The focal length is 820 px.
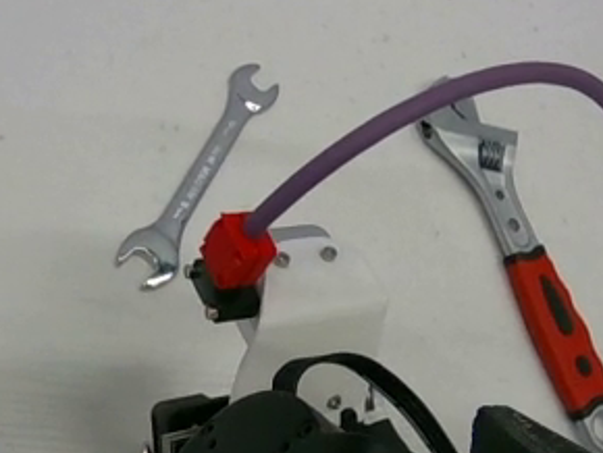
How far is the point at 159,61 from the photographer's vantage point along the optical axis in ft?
1.544

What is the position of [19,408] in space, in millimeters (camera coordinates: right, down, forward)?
(-133, 85, 368)

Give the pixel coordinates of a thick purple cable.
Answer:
[527, 77]

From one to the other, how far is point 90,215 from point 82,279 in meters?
0.035

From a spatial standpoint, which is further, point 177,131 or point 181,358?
point 177,131

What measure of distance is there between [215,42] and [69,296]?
0.181 metres

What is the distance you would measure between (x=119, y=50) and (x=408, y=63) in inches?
7.40

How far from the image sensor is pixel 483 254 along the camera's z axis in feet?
1.669

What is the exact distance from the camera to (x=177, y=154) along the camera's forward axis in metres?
0.452

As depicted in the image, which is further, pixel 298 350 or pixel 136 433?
pixel 136 433

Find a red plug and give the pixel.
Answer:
[231, 250]

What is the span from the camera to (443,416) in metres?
0.454

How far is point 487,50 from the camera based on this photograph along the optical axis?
576 millimetres

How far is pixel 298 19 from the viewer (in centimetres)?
52.1

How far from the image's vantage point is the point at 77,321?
395 millimetres

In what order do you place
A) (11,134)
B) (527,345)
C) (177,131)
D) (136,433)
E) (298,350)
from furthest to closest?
1. (527,345)
2. (177,131)
3. (11,134)
4. (136,433)
5. (298,350)

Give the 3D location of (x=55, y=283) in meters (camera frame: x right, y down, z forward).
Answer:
(-0.123, 0.028, 0.398)

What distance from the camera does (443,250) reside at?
0.498 metres

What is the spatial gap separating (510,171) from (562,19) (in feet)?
0.501
